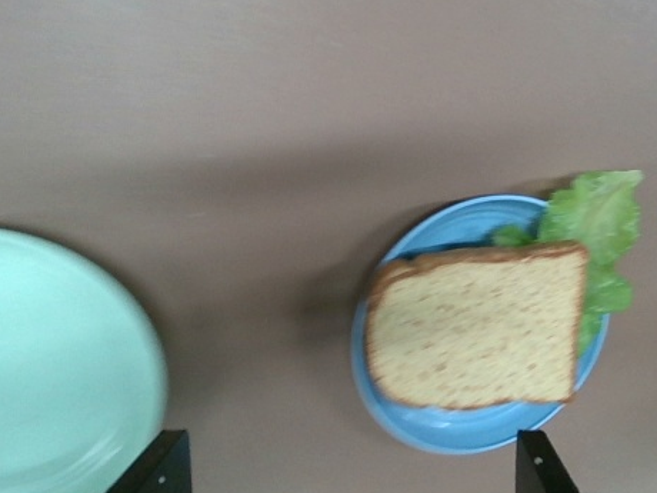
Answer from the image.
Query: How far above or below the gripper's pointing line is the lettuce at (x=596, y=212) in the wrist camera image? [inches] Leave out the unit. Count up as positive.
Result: +2.2
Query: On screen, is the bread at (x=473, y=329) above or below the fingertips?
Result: above
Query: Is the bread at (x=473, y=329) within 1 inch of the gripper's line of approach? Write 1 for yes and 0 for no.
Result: 0
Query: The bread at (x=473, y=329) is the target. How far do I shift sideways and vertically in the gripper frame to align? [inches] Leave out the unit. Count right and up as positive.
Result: [+2.6, -0.9]
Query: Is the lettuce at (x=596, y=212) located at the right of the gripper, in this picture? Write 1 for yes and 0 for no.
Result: 1
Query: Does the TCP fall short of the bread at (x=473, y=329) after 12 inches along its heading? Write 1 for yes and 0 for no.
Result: 0
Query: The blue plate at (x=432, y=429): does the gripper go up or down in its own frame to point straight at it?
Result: down
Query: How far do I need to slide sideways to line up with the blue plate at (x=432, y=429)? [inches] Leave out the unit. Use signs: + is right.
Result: +1.6
